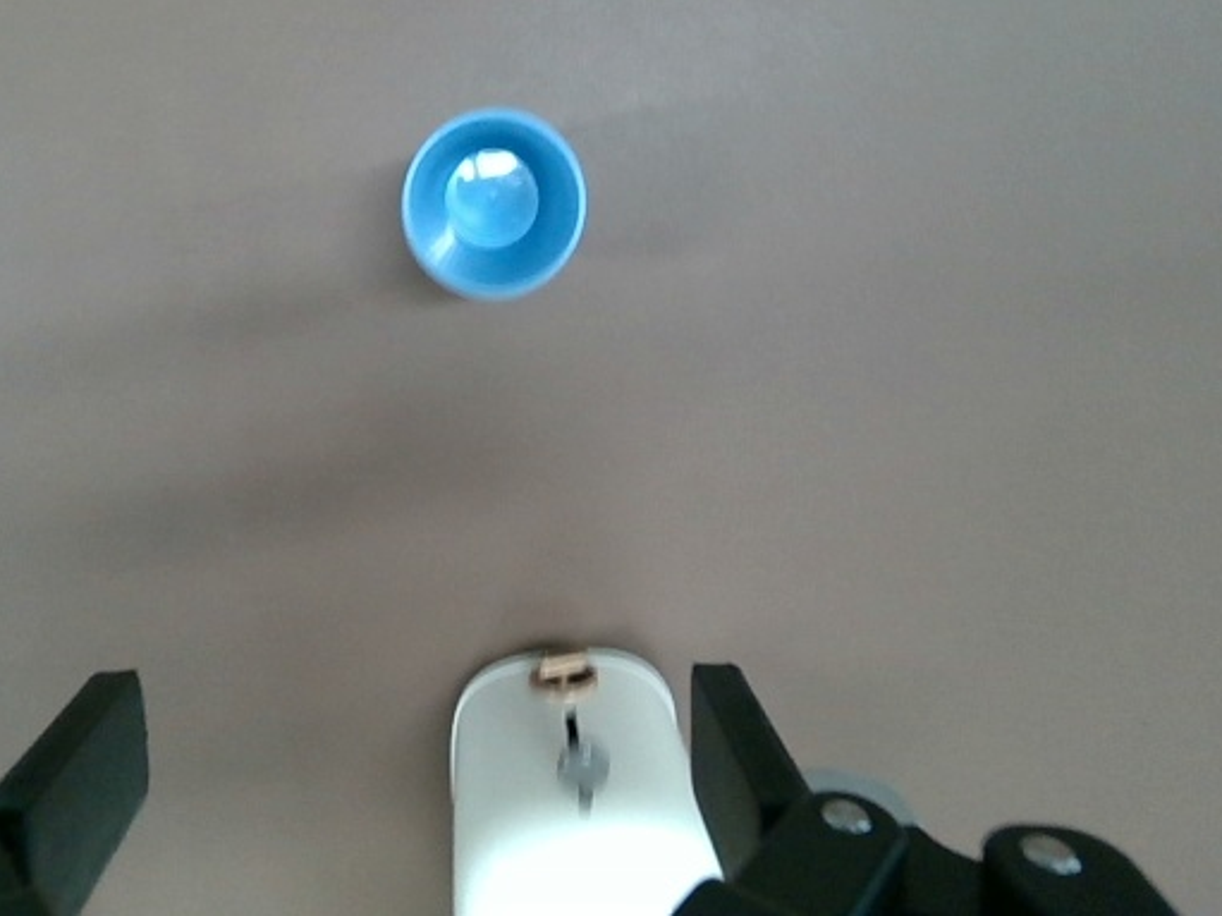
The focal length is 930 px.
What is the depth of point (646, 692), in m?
0.537
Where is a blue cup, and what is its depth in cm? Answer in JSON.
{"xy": [491, 185], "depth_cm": 50.3}
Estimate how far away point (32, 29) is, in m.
0.501
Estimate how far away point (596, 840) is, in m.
0.429
